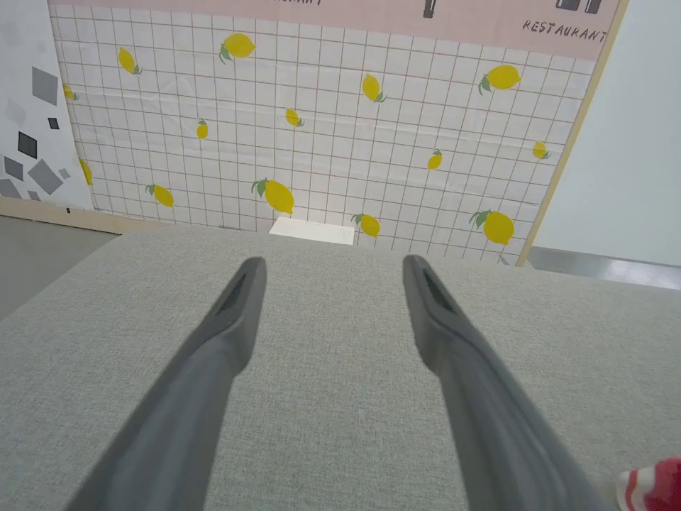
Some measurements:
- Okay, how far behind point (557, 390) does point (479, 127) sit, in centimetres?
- 56.2 centimeters
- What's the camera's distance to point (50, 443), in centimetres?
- 19.6 centimeters
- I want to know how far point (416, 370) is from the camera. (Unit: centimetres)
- 27.3 centimeters
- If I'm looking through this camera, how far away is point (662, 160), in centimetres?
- 101.5 centimeters
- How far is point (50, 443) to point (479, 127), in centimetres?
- 91.6 centimeters
